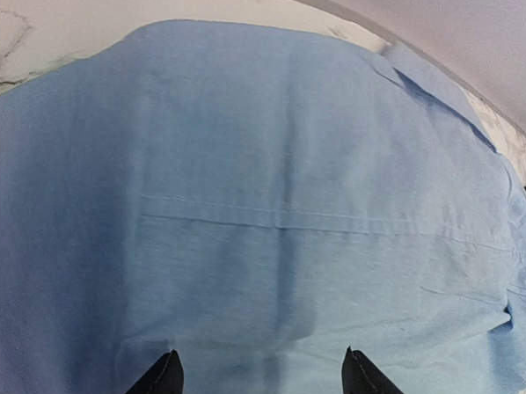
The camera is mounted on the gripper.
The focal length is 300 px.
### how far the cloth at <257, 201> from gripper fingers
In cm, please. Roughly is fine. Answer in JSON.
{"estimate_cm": 6}

